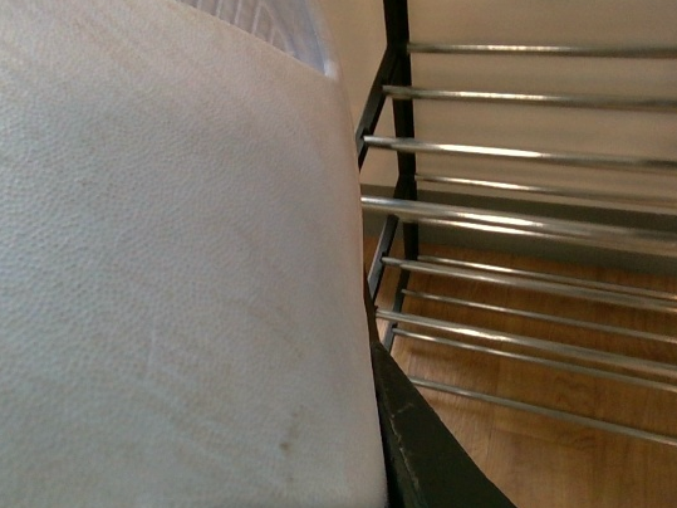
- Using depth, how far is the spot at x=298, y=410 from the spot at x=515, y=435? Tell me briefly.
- Somewhere around 24.2 inches.
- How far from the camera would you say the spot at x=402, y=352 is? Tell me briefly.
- Depth: 26.8 inches.
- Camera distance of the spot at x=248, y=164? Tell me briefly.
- Estimated at 2.6 inches.
